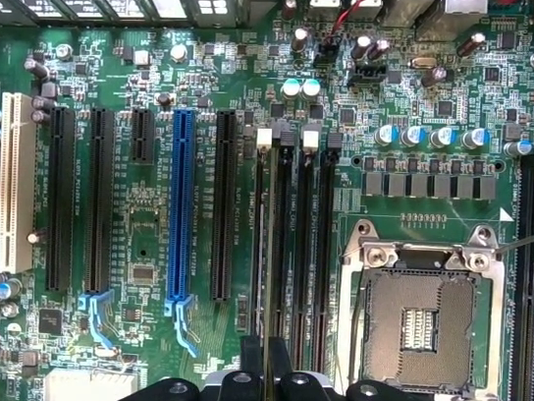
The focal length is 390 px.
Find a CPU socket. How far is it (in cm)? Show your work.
Position in the image: (424, 326)
Opposite edges: (339, 308), (503, 316)
Span in pixels = √((503 − 339)² + (316 − 308)²) = 164 px
True span ≈ 7.8 cm
Depth = focal length × true span / span in pixels = 390 × 7.8 / 164 = 18.5 cm
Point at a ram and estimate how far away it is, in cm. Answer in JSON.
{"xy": [261, 257], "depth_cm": 18.8}
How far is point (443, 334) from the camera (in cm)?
18.3
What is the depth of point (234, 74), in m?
0.190
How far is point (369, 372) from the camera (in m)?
0.185
